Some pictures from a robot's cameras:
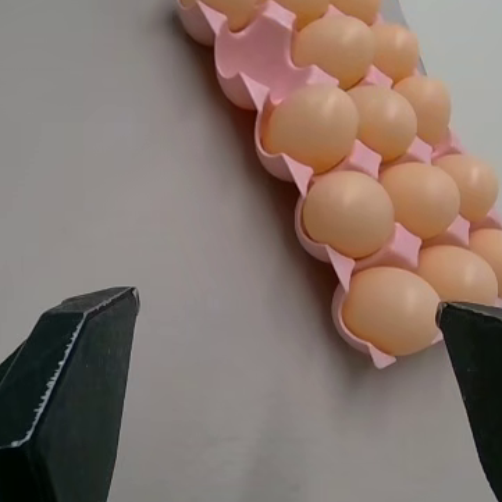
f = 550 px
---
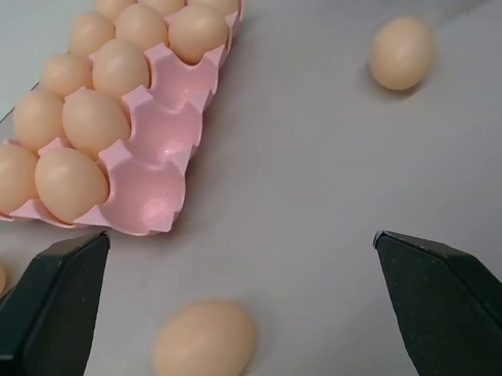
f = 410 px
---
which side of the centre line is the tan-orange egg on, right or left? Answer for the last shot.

left

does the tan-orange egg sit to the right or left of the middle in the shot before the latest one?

right

